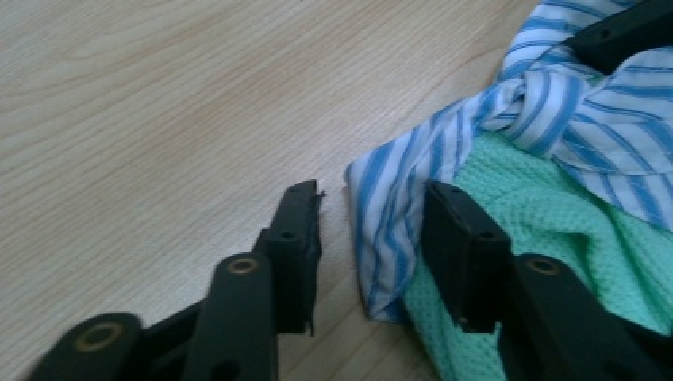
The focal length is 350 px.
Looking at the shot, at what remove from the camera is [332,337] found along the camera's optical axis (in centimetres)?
10.4

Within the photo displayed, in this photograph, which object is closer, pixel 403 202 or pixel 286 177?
pixel 403 202

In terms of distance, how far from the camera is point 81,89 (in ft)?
0.391

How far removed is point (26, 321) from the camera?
0.100m

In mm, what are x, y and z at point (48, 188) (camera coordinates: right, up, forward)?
(-93, 1, 110)

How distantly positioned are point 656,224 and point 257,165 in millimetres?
124

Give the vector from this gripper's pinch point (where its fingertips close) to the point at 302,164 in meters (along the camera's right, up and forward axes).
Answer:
(-0.021, 0.016, 0.003)

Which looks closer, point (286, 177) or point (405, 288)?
point (405, 288)

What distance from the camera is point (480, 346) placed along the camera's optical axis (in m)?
0.084

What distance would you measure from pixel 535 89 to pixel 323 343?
0.320 ft

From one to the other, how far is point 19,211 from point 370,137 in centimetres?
11.5

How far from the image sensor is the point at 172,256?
0.107 meters

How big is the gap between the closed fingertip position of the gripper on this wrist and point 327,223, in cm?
1.3

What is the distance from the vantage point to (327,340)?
0.103 meters

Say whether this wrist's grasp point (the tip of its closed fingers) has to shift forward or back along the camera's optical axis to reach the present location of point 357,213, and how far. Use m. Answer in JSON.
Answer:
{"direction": "back", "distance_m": 0.027}

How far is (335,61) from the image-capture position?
127 millimetres

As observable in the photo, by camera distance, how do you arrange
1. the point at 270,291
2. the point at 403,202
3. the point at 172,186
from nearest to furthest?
the point at 270,291 → the point at 403,202 → the point at 172,186

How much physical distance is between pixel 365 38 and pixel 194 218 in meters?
0.089

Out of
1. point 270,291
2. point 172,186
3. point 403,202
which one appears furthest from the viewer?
point 172,186

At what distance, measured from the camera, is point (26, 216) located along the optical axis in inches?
4.24

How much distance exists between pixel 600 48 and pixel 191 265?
148mm

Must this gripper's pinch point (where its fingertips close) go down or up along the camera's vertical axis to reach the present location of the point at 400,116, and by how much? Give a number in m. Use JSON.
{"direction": "up", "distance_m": 0.034}

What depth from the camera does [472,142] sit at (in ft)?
0.309

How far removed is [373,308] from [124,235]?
8.1 cm

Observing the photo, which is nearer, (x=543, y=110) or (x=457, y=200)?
(x=457, y=200)

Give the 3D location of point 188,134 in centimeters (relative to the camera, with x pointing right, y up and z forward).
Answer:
(-5.1, 1.9, 11.7)

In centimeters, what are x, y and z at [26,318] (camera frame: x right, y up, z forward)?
(-9.1, -3.7, 10.1)
